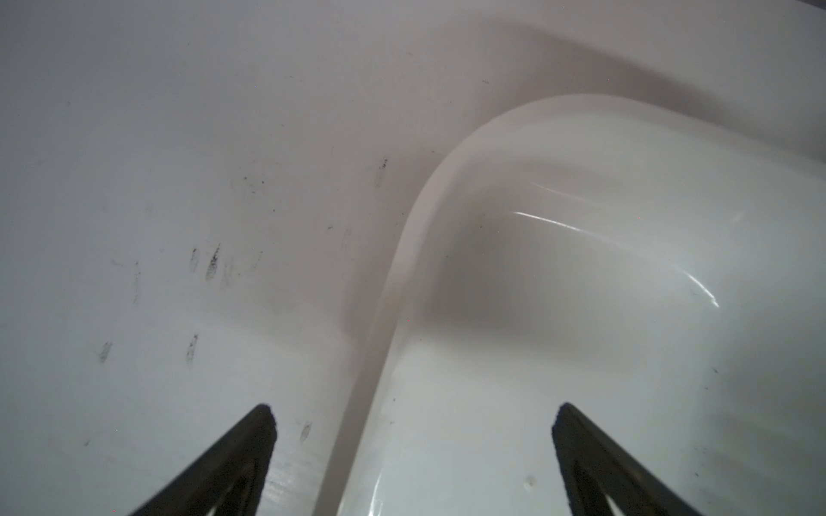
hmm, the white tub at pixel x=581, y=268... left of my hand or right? right
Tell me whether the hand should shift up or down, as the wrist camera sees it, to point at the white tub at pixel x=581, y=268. up
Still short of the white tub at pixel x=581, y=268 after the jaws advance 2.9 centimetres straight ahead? yes
